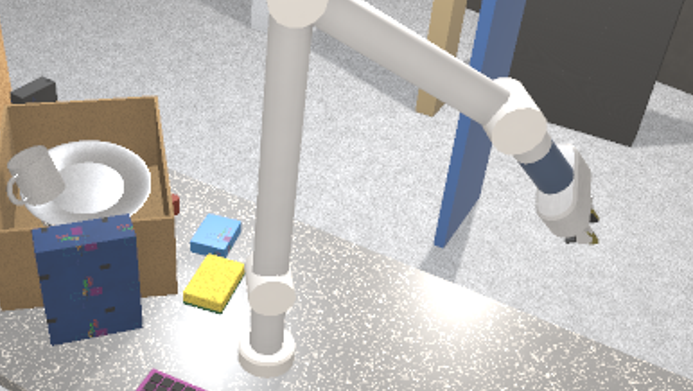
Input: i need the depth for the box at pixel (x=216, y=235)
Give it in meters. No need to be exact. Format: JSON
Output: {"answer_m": 1.5}
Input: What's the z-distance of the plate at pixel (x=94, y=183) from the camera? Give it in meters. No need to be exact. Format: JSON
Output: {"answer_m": 1.5}
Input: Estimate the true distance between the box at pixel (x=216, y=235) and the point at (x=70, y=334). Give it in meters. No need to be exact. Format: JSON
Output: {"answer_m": 0.3}
